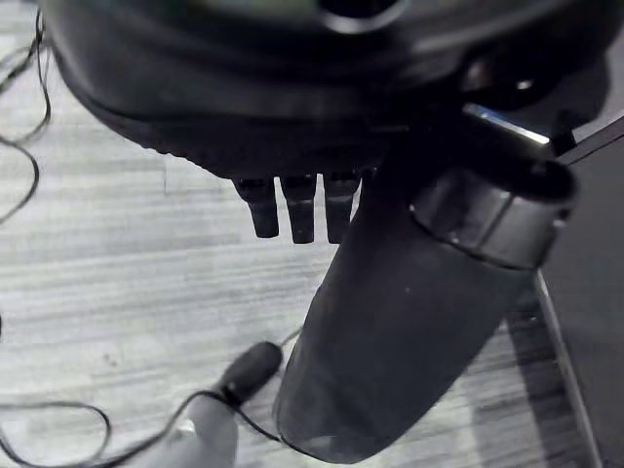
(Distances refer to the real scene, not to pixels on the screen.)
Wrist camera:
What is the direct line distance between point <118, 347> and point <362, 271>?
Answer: Best guess: 25.1 in.
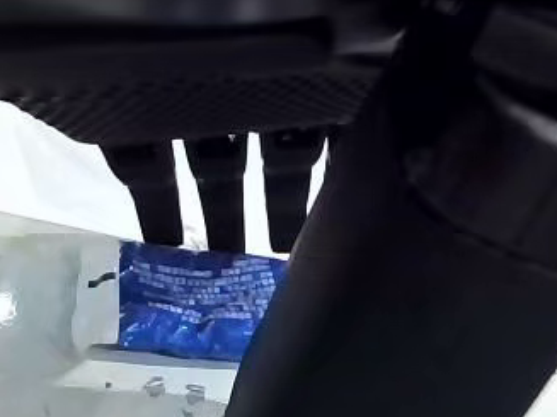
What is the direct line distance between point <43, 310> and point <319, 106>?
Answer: Best guess: 4.3 in.
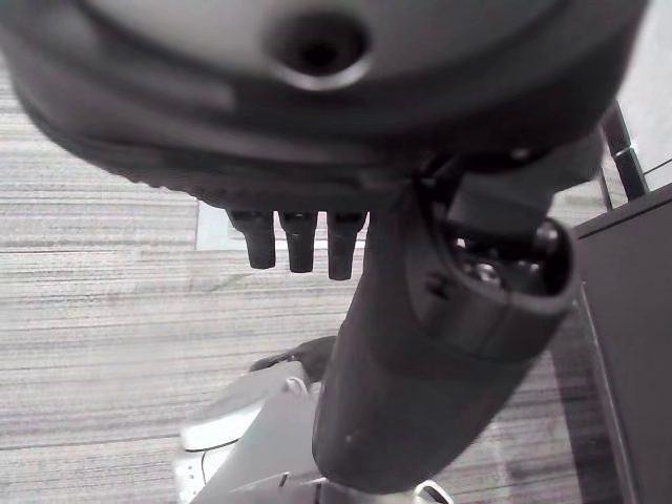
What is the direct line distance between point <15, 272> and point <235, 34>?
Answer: Best guess: 30.3 in.
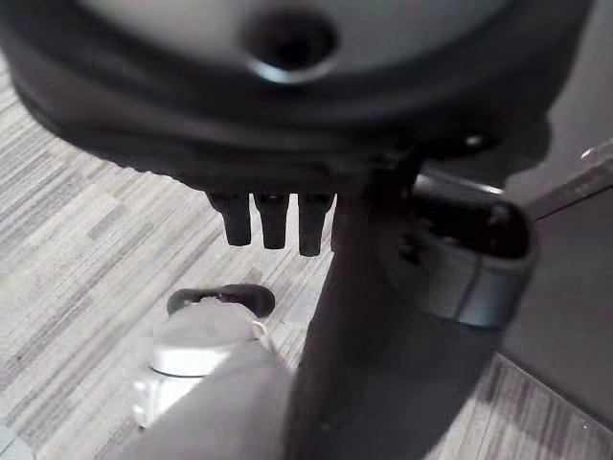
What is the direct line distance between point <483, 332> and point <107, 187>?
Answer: Best guess: 30.4 in.
